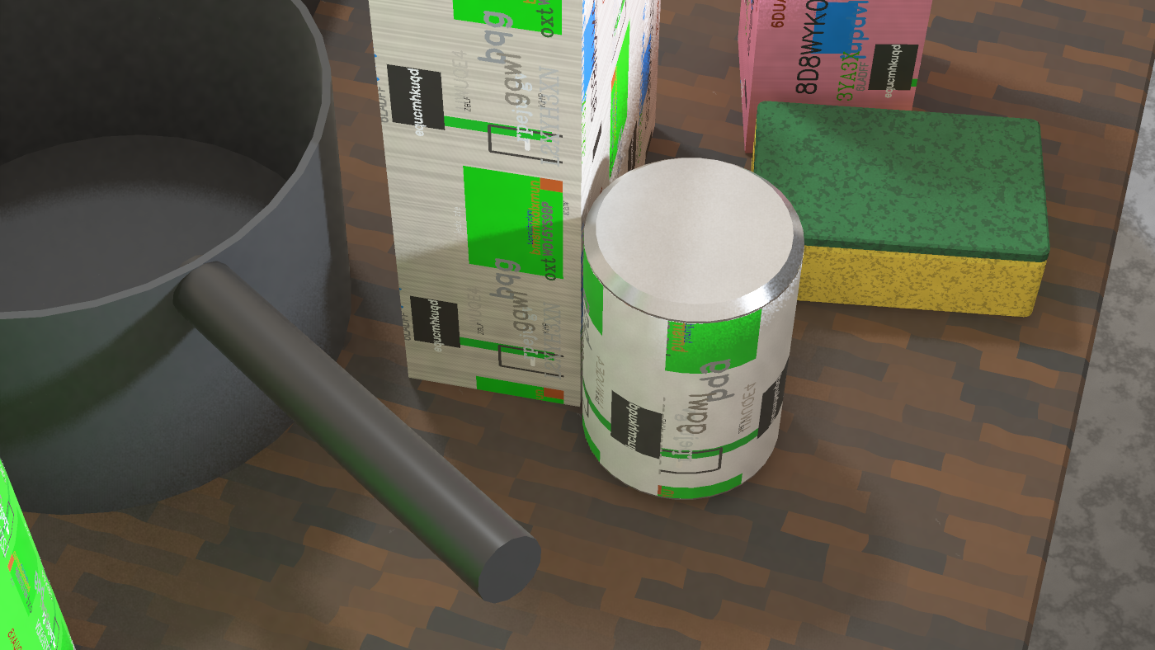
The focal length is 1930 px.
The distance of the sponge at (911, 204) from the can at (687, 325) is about 16.1 centimeters.
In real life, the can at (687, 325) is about 12.6 centimeters long.
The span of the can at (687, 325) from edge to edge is 7.1 centimeters.
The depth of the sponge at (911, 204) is 74.7 centimeters.
